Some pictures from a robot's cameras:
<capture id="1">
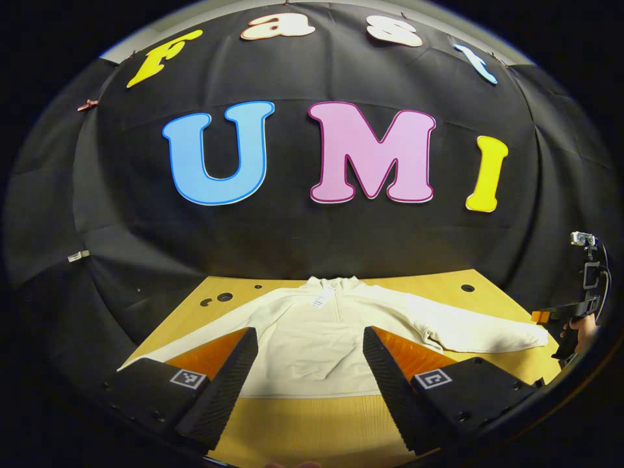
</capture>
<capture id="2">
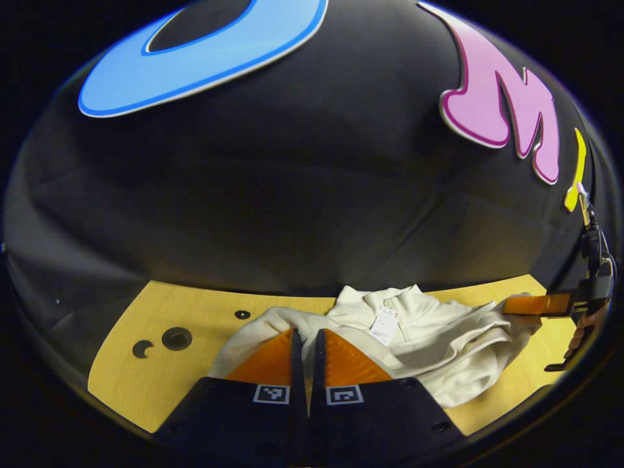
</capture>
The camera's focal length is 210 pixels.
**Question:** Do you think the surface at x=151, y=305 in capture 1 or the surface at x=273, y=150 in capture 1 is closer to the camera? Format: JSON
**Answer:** {"result": "surface at x=273, y=150 in capture 1"}

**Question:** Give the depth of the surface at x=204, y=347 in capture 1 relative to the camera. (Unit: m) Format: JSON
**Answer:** {"result_m": 0.10}

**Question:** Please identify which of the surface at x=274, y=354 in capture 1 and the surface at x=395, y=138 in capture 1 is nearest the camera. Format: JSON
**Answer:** {"result": "surface at x=274, y=354 in capture 1"}

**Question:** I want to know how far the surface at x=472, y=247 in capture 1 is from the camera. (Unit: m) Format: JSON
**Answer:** {"result_m": 0.61}

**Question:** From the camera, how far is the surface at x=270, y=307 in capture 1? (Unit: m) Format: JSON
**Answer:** {"result_m": 0.55}

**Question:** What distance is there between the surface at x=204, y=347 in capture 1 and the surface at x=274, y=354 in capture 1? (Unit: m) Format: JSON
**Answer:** {"result_m": 0.34}

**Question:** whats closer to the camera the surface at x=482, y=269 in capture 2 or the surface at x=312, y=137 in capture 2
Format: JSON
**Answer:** {"result": "surface at x=312, y=137 in capture 2"}

